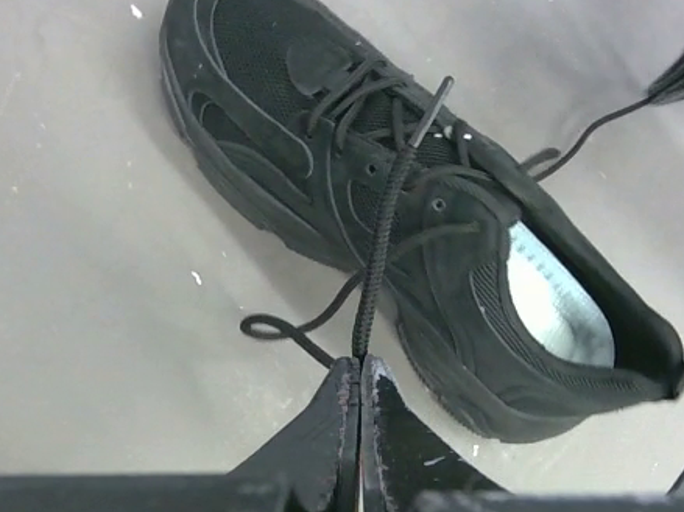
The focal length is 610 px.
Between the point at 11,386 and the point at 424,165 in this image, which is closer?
the point at 424,165

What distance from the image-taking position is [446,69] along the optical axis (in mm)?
362

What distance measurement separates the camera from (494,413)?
11.25 inches

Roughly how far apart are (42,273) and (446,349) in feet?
0.614

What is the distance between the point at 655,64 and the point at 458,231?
27.5cm

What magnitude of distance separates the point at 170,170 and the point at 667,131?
0.321 metres

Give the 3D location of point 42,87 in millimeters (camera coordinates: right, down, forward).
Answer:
(-141, -79, 294)

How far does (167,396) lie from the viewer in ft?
0.934

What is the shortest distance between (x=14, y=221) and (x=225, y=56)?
0.123 meters

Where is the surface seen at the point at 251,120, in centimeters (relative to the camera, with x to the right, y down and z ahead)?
(-3.8, -5.6, 25.9)

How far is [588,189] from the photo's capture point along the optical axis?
377mm

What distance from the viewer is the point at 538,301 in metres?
0.277

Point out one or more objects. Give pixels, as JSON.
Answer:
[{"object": "lace", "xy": [388, 215]}]

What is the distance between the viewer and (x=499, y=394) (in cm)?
27.1

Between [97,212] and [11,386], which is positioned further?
[97,212]

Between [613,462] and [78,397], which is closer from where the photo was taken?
[78,397]

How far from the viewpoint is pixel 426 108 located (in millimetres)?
249

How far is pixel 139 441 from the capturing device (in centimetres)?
27.7
